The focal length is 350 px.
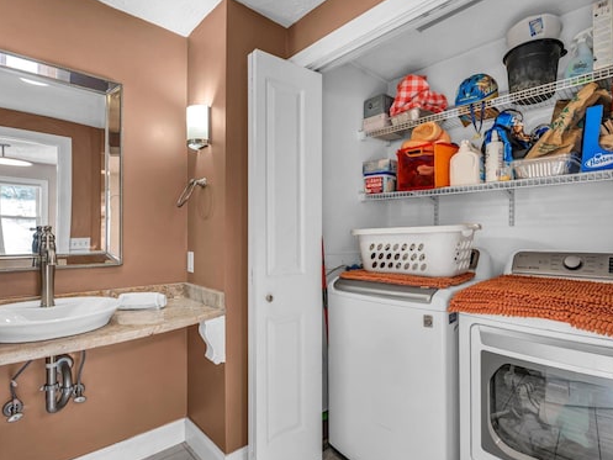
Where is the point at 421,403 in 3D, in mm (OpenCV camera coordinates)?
(513, 772, 1497)

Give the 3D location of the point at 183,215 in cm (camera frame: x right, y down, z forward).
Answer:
(-76, -9, 222)

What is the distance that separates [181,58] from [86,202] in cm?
105

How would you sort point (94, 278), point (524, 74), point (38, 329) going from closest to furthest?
point (38, 329) → point (524, 74) → point (94, 278)

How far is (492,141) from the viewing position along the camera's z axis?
171 centimetres

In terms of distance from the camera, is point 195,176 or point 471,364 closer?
point 471,364

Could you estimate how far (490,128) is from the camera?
1.86 m

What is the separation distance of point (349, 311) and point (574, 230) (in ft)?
4.02

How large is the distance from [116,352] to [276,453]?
102 cm

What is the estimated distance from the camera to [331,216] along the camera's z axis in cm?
226

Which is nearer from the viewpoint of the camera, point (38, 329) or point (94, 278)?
point (38, 329)

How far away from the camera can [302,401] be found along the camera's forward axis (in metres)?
1.86

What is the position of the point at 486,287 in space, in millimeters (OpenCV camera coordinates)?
(754, 242, 1387)

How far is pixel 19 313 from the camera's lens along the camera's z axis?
1.56 meters

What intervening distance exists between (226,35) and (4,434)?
218 cm

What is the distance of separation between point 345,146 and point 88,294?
173 cm

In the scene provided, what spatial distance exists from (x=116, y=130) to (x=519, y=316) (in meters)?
2.17

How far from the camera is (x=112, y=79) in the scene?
78.5 inches

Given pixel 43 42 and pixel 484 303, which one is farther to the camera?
pixel 43 42

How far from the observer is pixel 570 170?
4.69ft

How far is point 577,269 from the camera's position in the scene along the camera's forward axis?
4.99ft

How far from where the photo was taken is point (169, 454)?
2056 mm

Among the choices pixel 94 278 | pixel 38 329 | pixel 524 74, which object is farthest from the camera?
pixel 94 278
